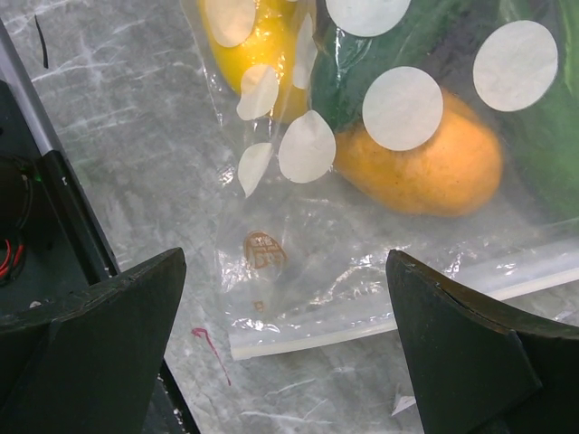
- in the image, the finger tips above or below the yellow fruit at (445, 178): below
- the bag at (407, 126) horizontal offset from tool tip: 47 mm right
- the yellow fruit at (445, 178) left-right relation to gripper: right
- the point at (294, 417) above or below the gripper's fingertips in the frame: below
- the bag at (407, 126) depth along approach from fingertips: 30 mm
